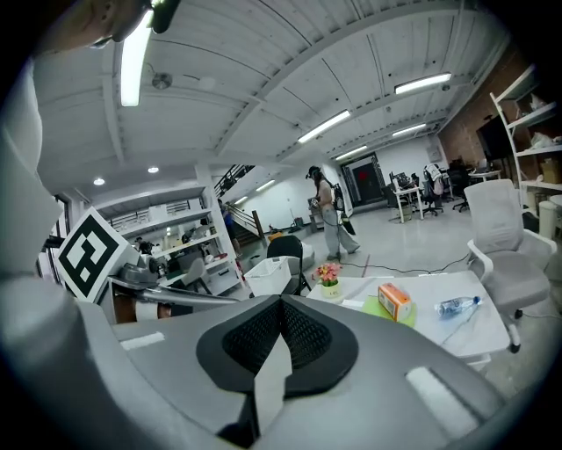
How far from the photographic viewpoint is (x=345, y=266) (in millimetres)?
1812

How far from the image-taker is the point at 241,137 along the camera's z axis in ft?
8.226

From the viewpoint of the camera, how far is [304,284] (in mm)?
1024

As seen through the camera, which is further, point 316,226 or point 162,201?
point 316,226

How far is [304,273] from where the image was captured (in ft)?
6.678

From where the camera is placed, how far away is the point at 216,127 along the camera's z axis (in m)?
1.942

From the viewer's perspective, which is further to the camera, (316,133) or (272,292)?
(316,133)

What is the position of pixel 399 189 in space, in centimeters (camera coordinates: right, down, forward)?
(275.9, -94.2, 244.2)

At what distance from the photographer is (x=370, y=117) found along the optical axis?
2.537m

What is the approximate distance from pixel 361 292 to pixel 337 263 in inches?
55.90

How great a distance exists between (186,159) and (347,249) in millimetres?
3518

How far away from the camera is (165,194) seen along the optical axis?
1595 millimetres

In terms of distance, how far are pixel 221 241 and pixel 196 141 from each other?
6.748 ft

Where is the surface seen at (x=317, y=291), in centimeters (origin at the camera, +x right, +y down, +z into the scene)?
(23.9, 40.8, 81.7)

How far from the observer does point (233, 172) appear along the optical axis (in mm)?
5960

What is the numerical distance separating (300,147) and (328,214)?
2525 millimetres

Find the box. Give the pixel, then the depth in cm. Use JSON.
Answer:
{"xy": [395, 302], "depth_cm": 36.7}
